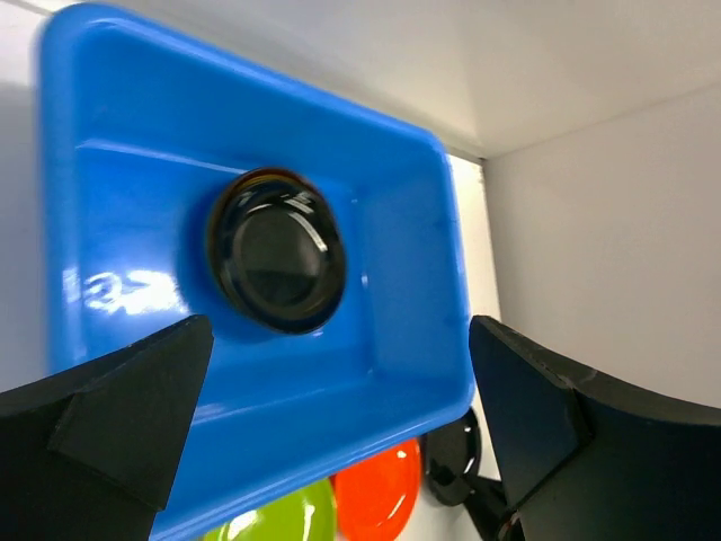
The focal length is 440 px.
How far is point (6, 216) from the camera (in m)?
0.304
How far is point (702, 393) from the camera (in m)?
0.660
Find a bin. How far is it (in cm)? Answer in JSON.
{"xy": [124, 192], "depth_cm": 35.9}
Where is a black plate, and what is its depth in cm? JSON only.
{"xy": [276, 250], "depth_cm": 41.6}
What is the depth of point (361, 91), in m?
0.569
